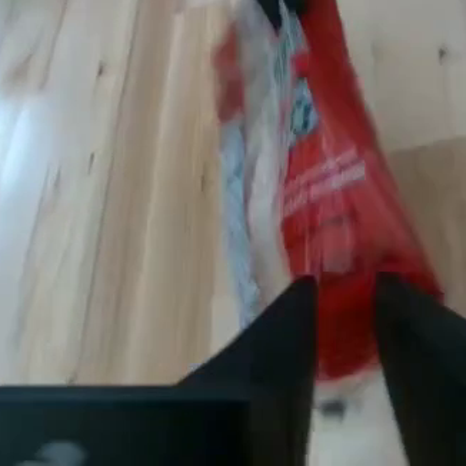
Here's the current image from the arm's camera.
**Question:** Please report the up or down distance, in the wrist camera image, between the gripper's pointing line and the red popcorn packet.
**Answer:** 4.1 cm up.

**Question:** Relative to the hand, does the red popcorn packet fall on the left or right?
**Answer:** Left.

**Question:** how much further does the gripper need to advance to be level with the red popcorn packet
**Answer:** 3.6 cm.

